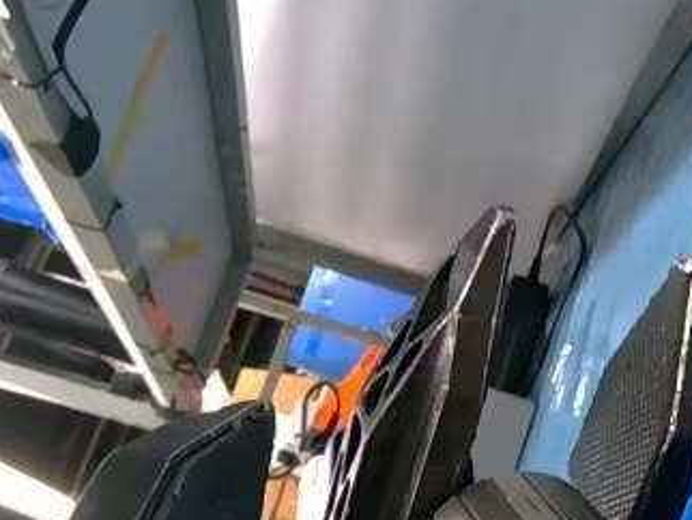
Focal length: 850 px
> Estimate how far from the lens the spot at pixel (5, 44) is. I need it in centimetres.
51.1 cm.
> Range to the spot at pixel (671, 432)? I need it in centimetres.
12.4 cm.
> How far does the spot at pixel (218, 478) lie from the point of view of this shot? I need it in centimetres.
8.6 cm.
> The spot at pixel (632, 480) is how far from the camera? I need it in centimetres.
12.8 cm.
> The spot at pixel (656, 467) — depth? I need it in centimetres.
12.5 cm.
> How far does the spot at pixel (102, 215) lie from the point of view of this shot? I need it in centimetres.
71.3 cm.
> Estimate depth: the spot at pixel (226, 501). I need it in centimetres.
8.8 cm.
